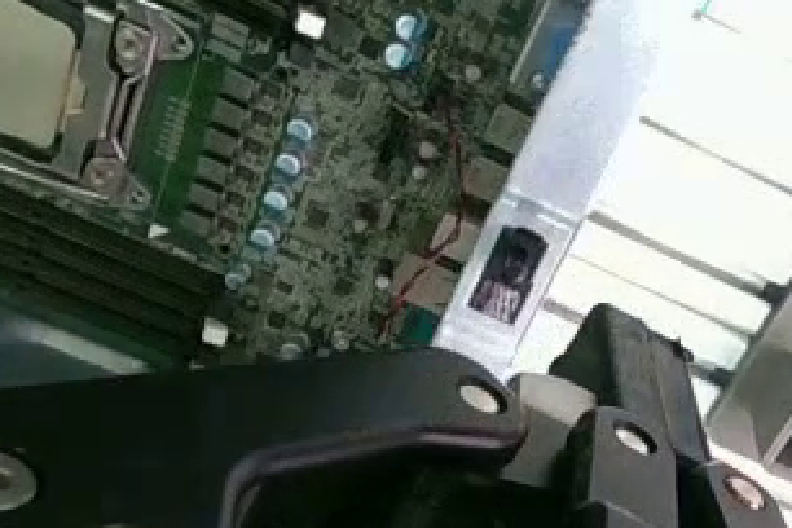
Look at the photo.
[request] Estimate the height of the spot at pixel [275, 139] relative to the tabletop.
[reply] about 0.9 in
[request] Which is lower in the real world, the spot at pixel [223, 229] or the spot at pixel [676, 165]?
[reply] the spot at pixel [676, 165]
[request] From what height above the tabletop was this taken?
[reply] about 14.0 in
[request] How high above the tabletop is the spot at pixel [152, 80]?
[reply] about 1.1 in
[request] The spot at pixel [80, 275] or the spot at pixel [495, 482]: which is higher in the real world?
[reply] the spot at pixel [495, 482]
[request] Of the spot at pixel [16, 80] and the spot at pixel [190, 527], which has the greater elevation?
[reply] the spot at pixel [190, 527]
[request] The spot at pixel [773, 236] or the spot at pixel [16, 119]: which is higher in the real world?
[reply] the spot at pixel [16, 119]
